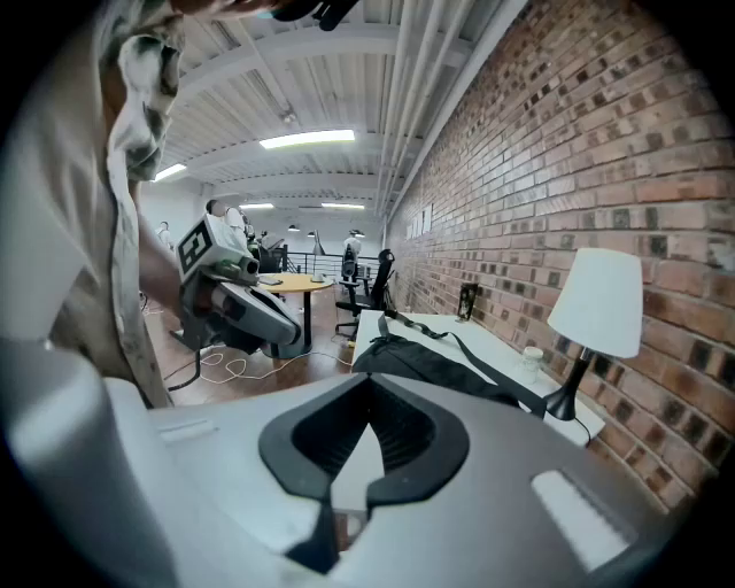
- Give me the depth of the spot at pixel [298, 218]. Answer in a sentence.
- The distance between the camera and the spot at pixel [298, 218] comes out to 4.77 metres.
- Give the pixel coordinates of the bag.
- [430, 363]
